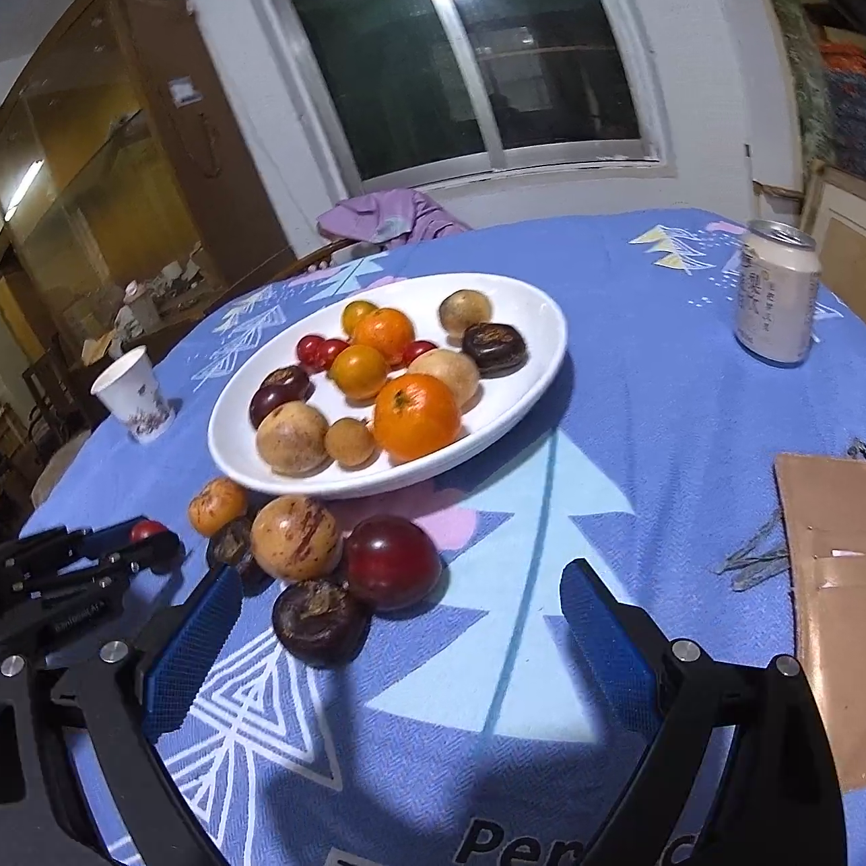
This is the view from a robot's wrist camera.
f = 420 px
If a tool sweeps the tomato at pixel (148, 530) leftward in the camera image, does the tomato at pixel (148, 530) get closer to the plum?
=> no
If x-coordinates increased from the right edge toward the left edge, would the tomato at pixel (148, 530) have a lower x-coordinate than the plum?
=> no
